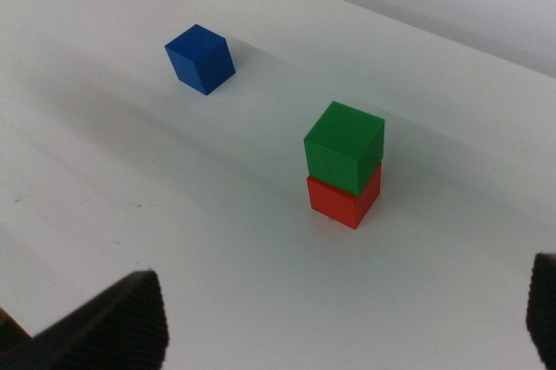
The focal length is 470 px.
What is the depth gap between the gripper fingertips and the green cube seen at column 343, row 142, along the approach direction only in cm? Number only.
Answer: 26.2
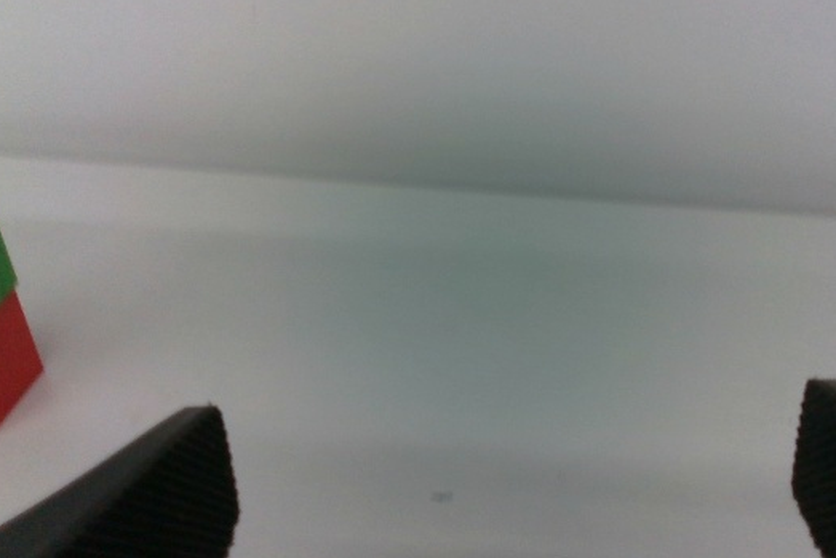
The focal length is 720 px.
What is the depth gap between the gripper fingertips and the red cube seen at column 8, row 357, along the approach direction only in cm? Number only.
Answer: 21.2
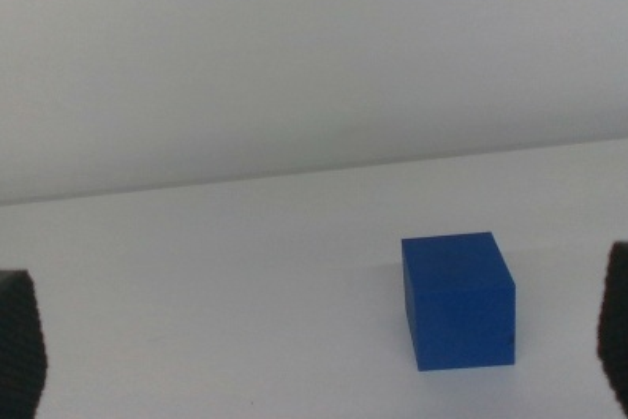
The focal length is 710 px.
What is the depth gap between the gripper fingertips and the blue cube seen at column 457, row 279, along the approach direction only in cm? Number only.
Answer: 20.5
